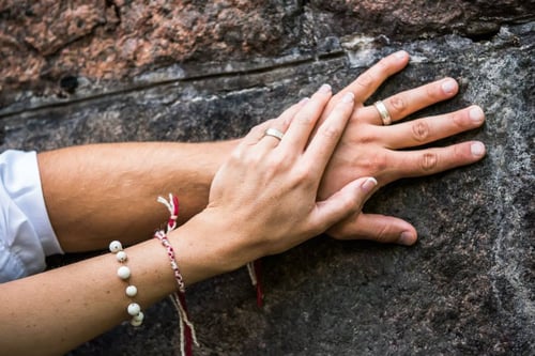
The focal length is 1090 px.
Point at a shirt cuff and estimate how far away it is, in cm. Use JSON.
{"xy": [33, 200], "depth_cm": 90.8}
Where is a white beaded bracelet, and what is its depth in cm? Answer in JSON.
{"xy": [130, 288], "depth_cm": 84.9}
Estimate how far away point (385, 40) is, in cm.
91.8
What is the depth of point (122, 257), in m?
0.852
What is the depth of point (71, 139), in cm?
101.7
